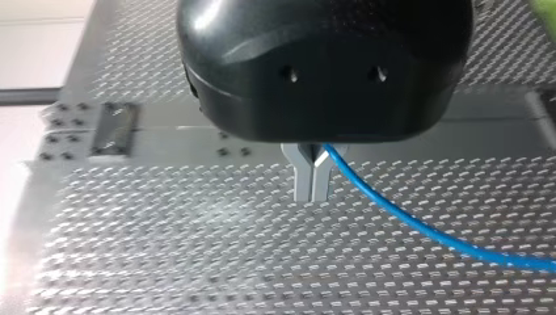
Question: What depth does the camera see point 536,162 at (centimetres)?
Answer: 51.4 centimetres

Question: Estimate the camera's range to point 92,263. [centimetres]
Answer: 45.8 centimetres

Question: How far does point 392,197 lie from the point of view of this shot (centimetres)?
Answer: 49.3 centimetres

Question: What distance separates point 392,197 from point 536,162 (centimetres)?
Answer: 19.7 centimetres

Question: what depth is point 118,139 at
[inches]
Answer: 21.7 inches

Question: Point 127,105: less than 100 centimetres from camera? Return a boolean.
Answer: True

